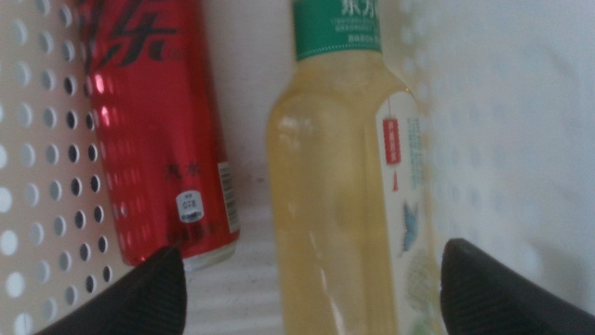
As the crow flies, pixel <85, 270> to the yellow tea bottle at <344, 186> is 0.119 m.
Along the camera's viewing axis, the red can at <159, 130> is 0.173 m out.
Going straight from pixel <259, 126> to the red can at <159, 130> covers 0.053 m.
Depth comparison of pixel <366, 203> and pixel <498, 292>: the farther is pixel <366, 203>.
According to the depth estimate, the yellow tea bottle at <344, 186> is 0.160 m from the camera.
